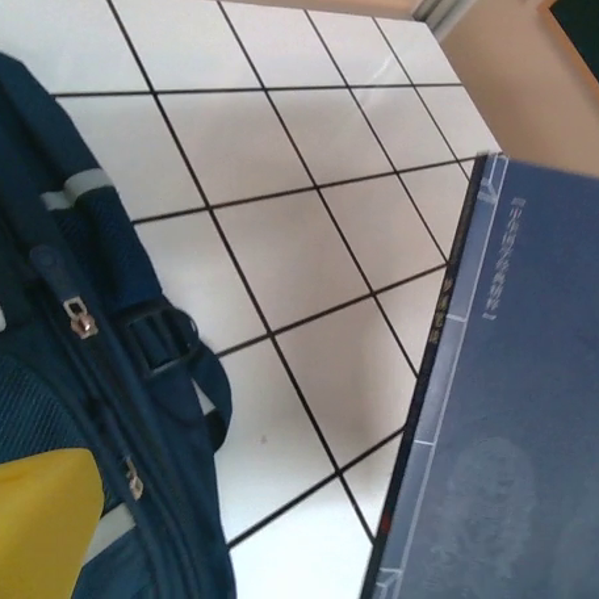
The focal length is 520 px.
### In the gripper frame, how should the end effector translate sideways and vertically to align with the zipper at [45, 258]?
Left 140 mm; down 20 mm.

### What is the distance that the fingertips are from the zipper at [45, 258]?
203 mm.

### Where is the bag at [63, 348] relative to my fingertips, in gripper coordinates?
Left 125 mm; down 51 mm; forward 118 mm.

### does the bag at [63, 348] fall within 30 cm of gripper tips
Yes.

